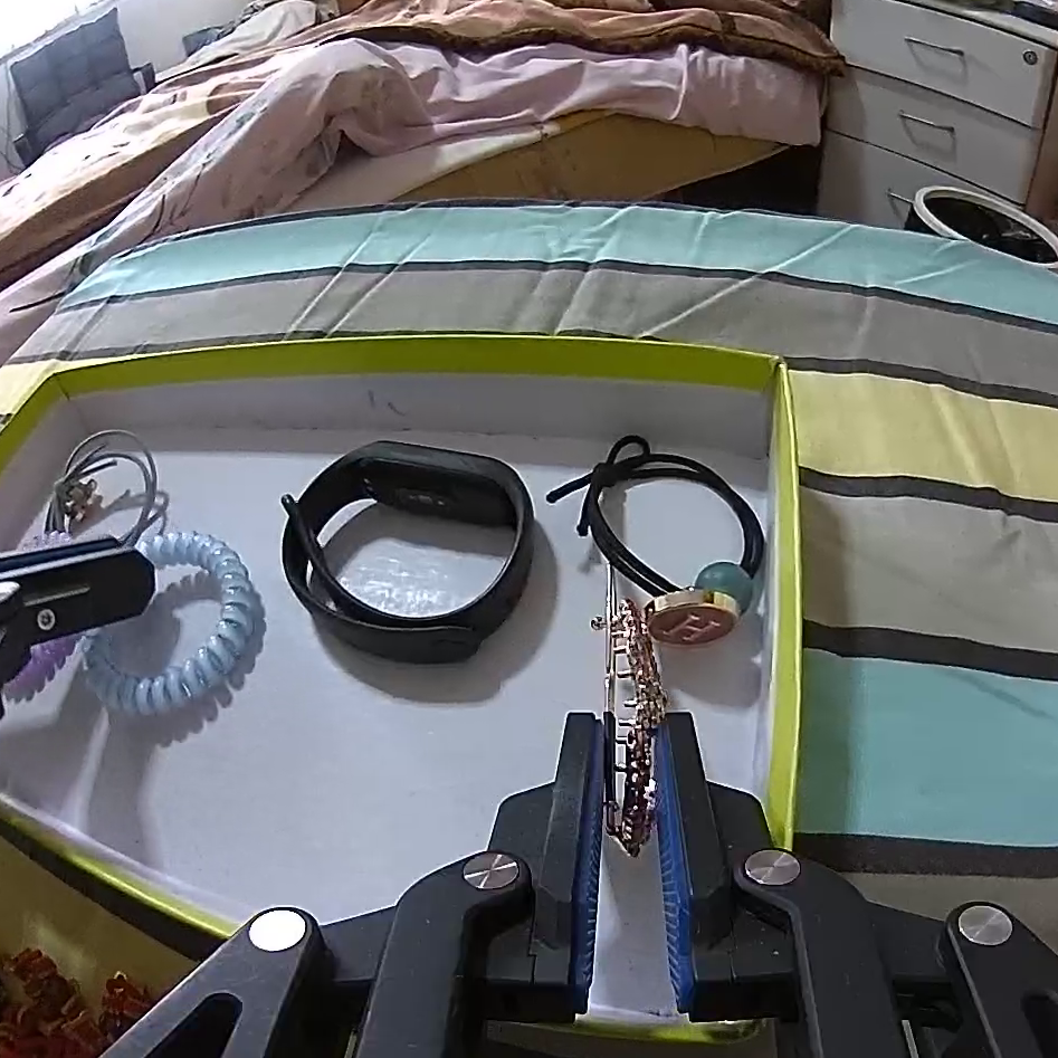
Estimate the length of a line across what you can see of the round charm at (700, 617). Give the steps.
Physical size ~ 1.9 cm
Edges: (645, 617), (737, 617)
Apparent size = 737 - 645 = 92 px
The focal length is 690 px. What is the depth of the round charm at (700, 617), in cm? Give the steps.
Depth = focal length * physical size / apparent size = 690 * 1.9 / 92 = 14.2 cm
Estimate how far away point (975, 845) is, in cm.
12.1
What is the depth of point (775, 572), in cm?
14.0
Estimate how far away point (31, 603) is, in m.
0.117
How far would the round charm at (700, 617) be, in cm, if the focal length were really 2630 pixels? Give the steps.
Depth = focal length * physical size / apparent size = 2630 * 1.9 / 92 = 54.3 cm
